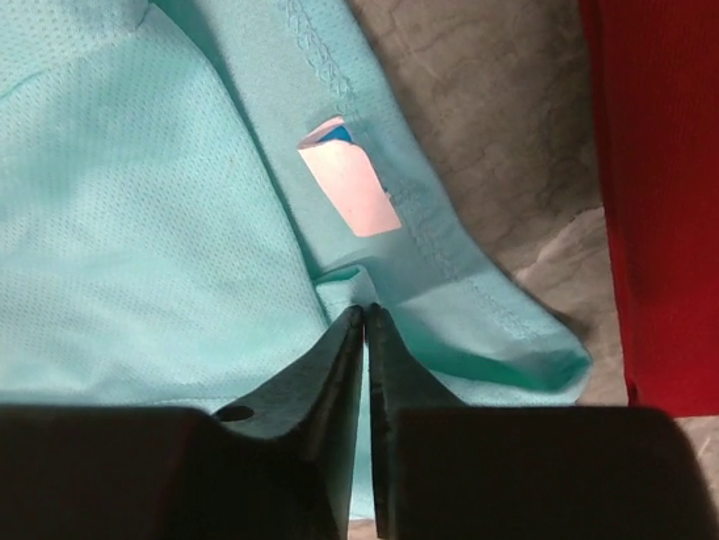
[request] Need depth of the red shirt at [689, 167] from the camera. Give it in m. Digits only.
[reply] 0.090
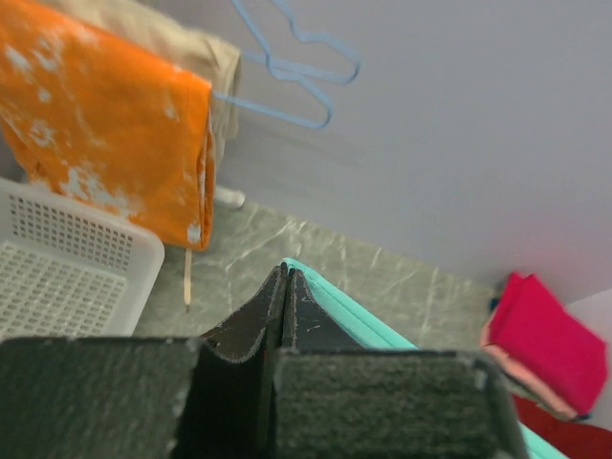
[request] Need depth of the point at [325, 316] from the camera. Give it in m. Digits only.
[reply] 0.095
